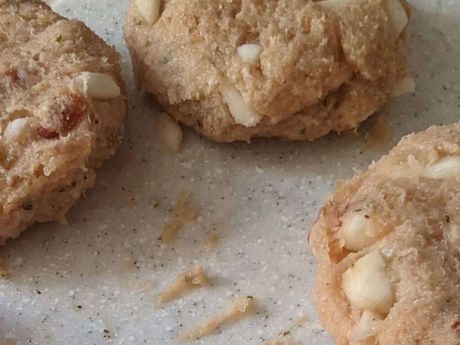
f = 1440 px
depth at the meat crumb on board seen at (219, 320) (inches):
14.0
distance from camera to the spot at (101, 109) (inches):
14.4
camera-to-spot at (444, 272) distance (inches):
12.8
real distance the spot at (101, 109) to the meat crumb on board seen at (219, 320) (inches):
2.5
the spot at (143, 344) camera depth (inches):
14.0
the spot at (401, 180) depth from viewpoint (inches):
13.4
